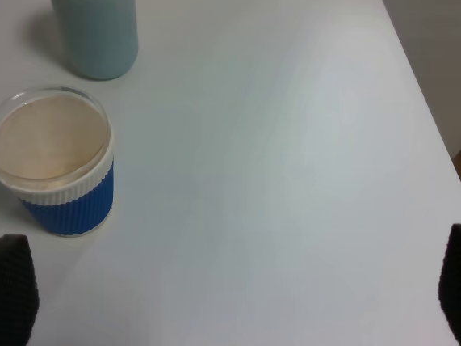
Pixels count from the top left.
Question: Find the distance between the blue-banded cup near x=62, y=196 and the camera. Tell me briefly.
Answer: Approximately 11.5 in.

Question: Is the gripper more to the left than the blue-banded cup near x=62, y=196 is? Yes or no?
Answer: no

